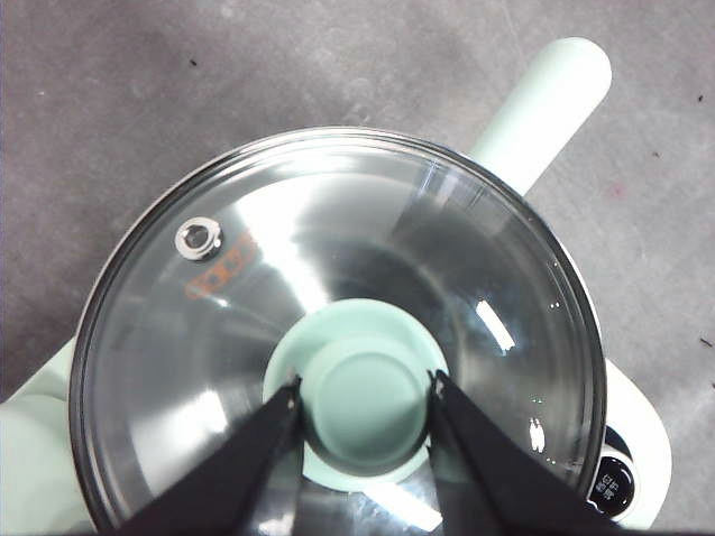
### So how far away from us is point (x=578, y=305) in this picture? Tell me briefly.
From the lens, point (x=578, y=305) is about 15.9 centimetres away.

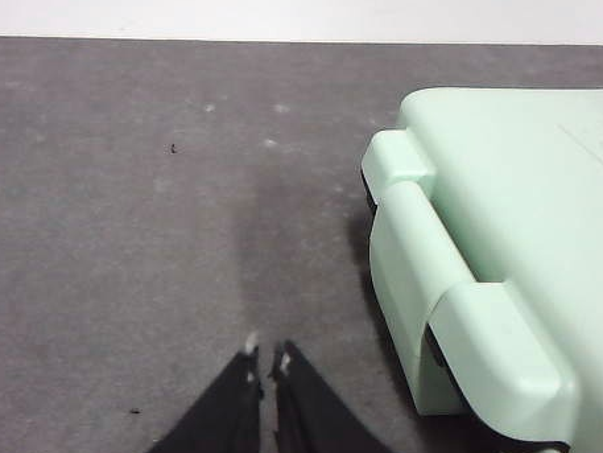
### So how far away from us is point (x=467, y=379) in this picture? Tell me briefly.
From the lens, point (x=467, y=379) is about 19.1 centimetres away.

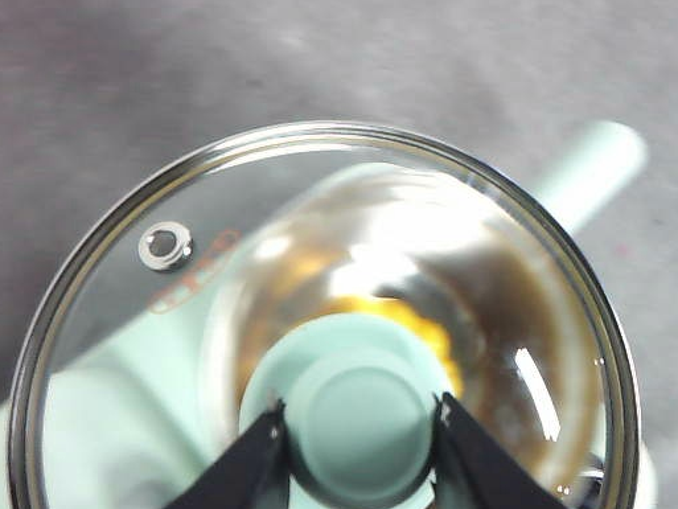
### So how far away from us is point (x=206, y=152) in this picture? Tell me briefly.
From the lens, point (x=206, y=152) is about 15.8 centimetres away.

